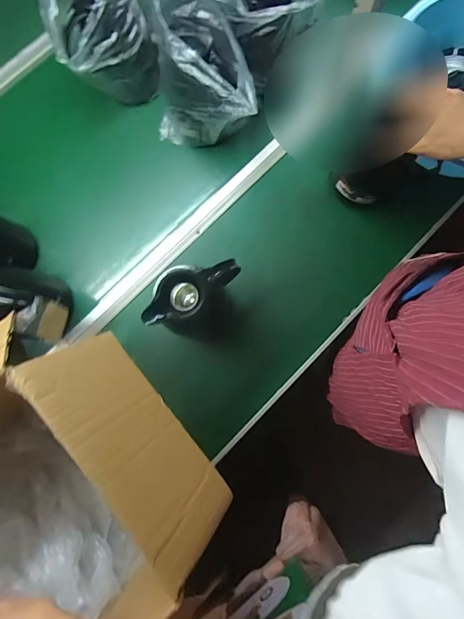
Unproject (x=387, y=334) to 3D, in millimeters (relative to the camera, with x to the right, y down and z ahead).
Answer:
(215, 32, 488)

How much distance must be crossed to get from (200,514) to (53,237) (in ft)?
2.52

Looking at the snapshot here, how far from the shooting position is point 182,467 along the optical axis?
0.48 metres

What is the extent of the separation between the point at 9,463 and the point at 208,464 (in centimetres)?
30.4

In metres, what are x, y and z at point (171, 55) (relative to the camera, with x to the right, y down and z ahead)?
(-0.093, -0.395, 0.532)

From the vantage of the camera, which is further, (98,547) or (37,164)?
(37,164)

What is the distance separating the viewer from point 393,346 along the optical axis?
469 millimetres

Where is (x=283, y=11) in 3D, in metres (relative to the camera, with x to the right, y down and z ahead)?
(0.080, -0.462, 0.517)

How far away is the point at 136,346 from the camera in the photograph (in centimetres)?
70.7

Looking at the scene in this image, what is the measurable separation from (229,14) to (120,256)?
0.66 meters

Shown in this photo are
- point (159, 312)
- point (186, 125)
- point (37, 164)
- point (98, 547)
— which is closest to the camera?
point (159, 312)

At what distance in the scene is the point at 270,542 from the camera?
83.9 centimetres

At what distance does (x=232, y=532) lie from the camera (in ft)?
2.74

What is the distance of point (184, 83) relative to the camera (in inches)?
22.11

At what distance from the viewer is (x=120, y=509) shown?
15.76 inches

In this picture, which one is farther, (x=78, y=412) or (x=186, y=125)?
(x=186, y=125)

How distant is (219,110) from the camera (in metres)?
0.55

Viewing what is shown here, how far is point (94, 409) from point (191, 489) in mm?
156

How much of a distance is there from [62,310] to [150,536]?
1.173 feet

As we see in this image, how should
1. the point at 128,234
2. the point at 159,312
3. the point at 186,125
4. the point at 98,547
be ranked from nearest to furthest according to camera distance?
1. the point at 159,312
2. the point at 98,547
3. the point at 186,125
4. the point at 128,234

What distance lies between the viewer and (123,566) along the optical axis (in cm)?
58.5

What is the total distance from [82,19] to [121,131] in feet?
0.82

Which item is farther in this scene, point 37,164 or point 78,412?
point 37,164
